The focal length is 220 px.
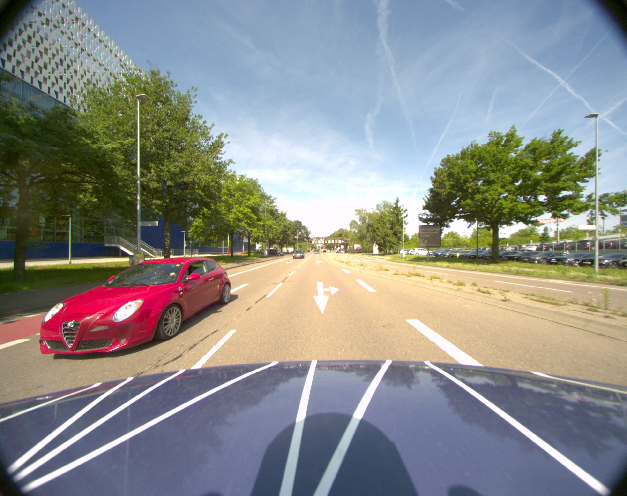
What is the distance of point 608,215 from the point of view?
17.5m

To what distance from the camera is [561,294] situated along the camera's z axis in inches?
317

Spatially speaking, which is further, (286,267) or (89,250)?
(89,250)

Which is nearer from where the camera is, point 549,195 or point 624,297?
point 624,297

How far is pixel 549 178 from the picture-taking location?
1789cm

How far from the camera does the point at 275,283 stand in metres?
11.1

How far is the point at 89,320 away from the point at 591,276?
65.3 ft

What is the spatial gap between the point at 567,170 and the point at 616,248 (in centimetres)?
2154

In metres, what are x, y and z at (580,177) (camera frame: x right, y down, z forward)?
(20.04, -5.48, 16.57)

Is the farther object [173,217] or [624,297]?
[173,217]

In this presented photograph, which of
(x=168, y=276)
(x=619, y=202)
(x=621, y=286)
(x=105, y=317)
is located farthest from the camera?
(x=619, y=202)

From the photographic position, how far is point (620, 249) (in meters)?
27.1

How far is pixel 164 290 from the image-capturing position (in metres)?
4.26

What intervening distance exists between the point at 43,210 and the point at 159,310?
12994 mm

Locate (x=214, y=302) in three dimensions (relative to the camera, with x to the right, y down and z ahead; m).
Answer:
(-2.65, 1.36, 5.79)

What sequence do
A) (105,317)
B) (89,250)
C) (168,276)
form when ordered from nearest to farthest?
(105,317) < (168,276) < (89,250)

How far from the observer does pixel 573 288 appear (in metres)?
9.67

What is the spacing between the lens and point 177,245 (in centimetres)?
4356

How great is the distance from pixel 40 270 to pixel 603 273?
3746 cm

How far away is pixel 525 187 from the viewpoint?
18366 millimetres

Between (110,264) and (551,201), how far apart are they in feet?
139

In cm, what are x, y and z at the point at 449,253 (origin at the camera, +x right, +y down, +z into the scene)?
(2332, 48, 3808)

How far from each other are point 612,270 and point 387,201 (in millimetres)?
52398
